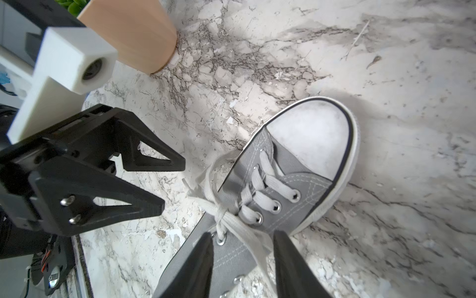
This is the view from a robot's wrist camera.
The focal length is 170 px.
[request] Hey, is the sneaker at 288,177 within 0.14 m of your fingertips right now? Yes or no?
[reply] yes
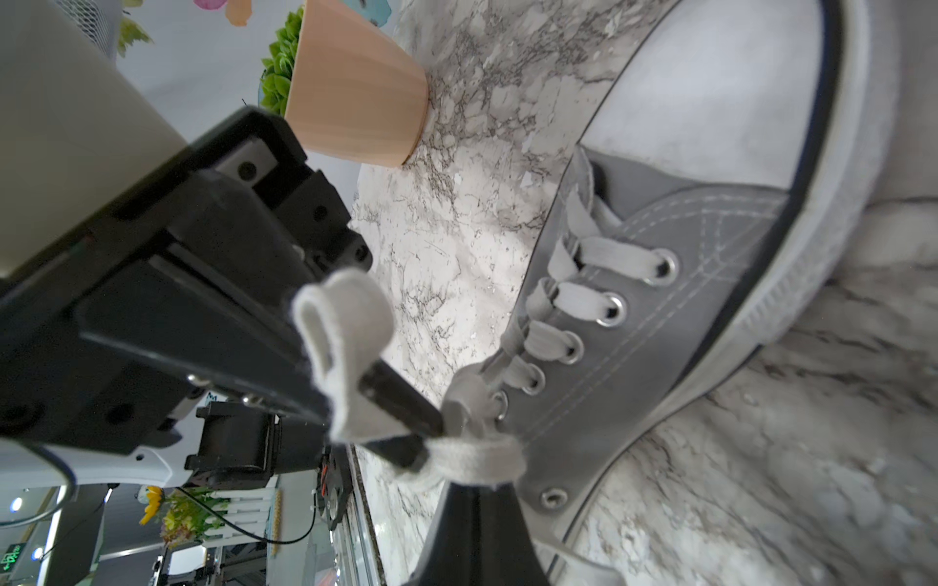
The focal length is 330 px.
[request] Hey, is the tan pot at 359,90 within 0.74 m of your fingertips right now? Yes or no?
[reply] yes
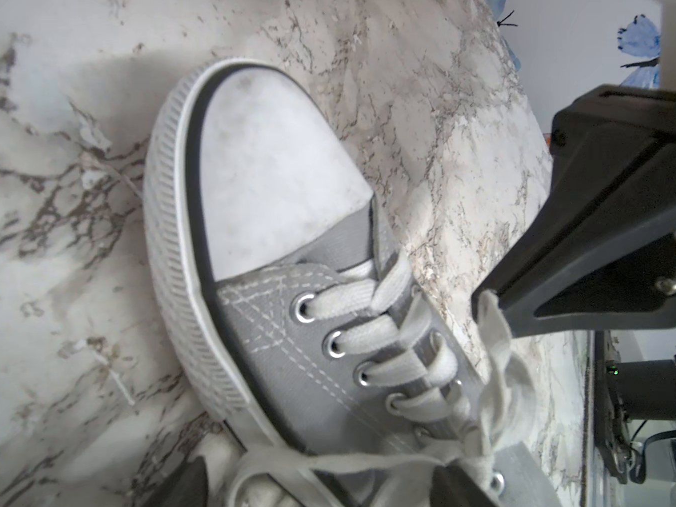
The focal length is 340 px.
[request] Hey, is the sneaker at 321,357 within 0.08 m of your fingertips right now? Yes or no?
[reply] yes
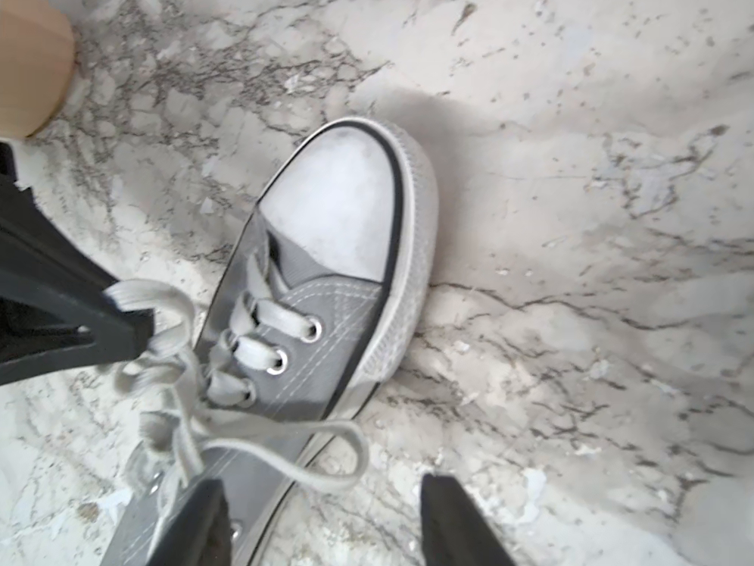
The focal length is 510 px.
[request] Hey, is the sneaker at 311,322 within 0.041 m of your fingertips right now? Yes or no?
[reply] no
